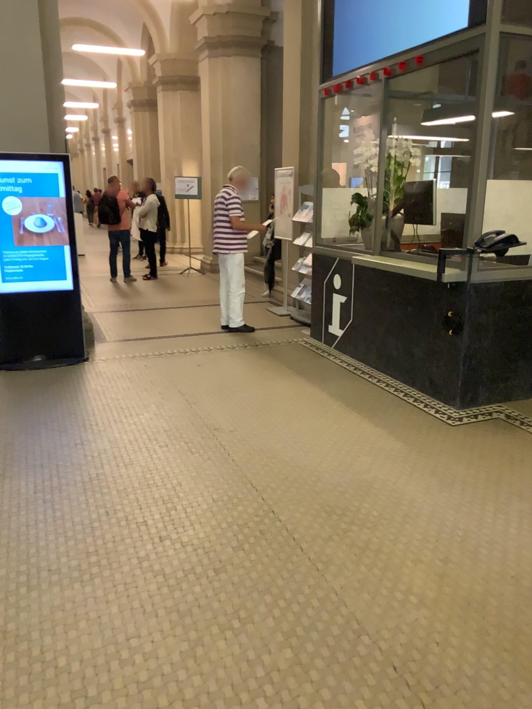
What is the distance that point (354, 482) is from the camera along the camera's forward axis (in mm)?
3150

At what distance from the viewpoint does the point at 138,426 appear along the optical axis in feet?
12.7

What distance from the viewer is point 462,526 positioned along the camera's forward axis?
2721 millimetres

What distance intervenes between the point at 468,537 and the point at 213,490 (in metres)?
1.26

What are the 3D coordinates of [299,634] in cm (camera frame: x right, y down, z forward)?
(11, 99, 206)

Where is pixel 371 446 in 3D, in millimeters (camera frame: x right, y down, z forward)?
(641, 576, 3613)

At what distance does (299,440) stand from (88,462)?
1.27 m

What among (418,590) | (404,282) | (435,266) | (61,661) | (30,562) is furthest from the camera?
(404,282)

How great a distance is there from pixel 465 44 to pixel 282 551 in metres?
3.41

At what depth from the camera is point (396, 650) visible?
6.50ft

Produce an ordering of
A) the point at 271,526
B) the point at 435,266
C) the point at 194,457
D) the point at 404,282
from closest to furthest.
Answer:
the point at 271,526, the point at 194,457, the point at 435,266, the point at 404,282

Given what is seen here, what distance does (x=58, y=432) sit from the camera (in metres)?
3.79

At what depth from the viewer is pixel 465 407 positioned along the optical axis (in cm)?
420

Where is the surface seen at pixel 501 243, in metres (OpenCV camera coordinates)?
(1.53, -0.71, 3.84)

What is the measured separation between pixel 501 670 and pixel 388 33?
437 centimetres

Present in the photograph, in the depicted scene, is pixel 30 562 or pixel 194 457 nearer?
pixel 30 562

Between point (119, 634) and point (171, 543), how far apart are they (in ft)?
1.86

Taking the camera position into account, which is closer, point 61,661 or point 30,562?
point 61,661

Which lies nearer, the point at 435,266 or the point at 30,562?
the point at 30,562

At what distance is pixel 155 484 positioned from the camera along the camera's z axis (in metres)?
3.10

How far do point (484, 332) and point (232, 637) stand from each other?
2.91 m

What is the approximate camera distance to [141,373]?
4.95 metres

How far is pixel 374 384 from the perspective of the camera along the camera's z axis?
4770 mm
